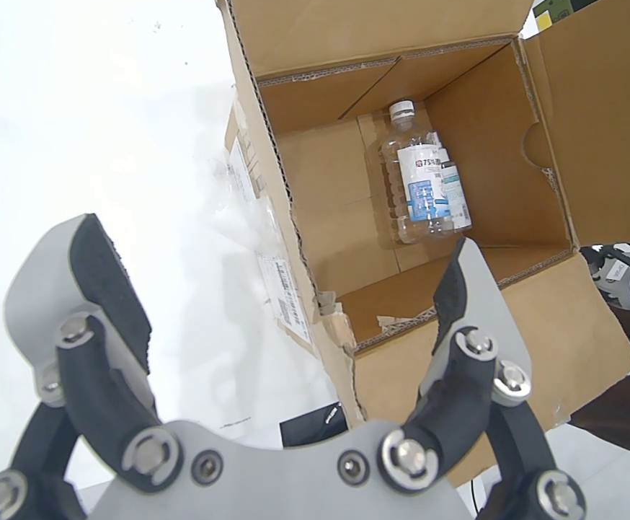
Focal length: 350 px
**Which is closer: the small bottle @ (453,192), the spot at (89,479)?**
The spot at (89,479), by the look of it.

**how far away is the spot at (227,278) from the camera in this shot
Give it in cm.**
It's about 41.0 centimeters away.

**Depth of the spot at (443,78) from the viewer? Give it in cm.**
Estimated at 40.7 centimeters.

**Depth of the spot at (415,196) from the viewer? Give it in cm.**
It's roughly 42.5 centimeters from the lens.

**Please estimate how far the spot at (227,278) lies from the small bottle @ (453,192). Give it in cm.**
Close to 31.4 centimeters.

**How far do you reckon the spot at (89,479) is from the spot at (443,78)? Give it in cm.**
approx 61.4 centimeters

